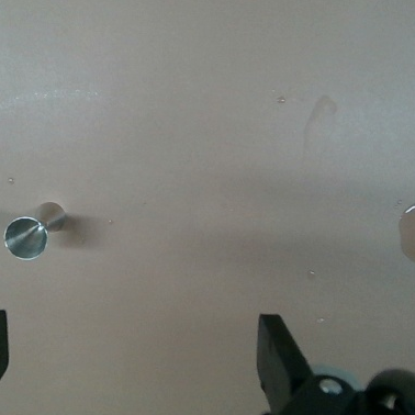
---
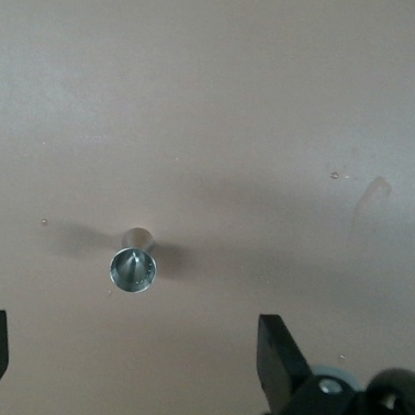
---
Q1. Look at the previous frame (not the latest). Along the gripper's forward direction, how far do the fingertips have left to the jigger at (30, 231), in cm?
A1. 30.8 cm

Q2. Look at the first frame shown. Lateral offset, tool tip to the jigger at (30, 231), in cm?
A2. Left 13.3 cm

